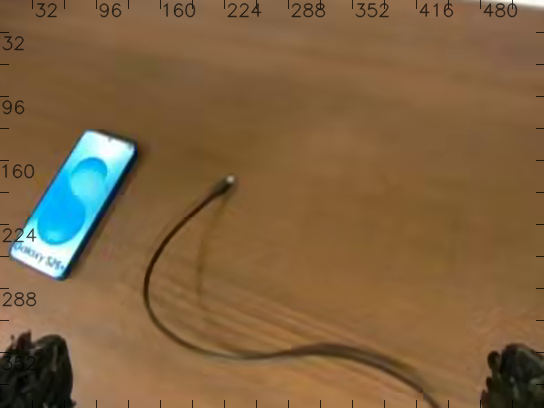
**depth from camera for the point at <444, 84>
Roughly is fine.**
45 cm.

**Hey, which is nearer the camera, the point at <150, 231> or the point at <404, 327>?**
The point at <404, 327>.

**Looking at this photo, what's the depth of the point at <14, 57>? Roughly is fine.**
59 cm.

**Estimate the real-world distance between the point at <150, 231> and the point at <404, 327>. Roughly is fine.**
26 cm.

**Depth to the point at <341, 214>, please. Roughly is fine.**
42 cm.

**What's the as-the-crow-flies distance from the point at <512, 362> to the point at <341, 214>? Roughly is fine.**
33 cm.

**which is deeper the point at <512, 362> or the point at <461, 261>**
The point at <461, 261>.

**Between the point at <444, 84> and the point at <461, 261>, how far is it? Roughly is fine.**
19 cm.

